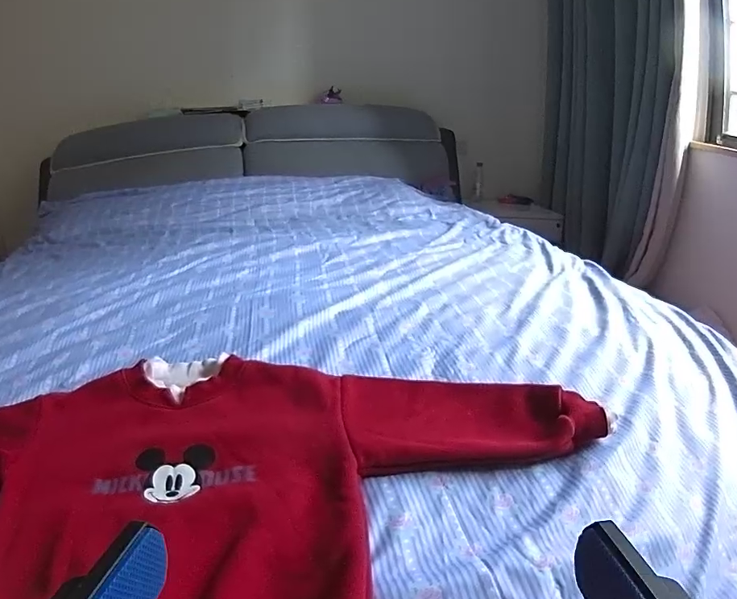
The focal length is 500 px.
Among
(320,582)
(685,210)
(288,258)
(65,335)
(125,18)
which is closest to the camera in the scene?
(320,582)

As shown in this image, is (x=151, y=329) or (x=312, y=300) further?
(x=312, y=300)

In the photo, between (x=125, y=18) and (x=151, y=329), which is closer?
(x=151, y=329)

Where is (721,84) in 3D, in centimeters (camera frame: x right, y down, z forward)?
(142.8, -96.1, 153.9)

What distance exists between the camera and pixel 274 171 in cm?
203.1

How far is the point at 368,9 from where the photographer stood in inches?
86.77

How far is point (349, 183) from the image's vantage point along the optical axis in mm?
1845

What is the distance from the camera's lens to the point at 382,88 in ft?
7.712

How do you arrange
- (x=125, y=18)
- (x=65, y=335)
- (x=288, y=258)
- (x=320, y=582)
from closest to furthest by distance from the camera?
1. (x=320, y=582)
2. (x=65, y=335)
3. (x=288, y=258)
4. (x=125, y=18)

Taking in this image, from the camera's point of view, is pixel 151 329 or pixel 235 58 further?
pixel 235 58

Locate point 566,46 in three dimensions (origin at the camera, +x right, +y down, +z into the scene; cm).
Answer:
(95.9, -129.4, 211.0)

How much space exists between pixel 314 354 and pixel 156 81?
6.795ft

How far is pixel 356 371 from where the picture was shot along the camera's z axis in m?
0.626

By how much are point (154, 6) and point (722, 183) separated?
8.360ft

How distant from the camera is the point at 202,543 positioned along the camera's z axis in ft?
1.174

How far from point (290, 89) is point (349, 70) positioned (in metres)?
0.302

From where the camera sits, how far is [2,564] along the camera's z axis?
30.1 cm

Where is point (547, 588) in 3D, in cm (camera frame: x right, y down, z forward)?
(14.3, 22.3, 32.7)

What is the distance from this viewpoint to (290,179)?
75.59 inches

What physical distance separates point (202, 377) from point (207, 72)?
6.741ft

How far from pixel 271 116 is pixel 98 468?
196.5 cm

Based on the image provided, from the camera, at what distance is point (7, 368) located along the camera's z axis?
23.68 inches

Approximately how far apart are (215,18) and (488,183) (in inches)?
65.05
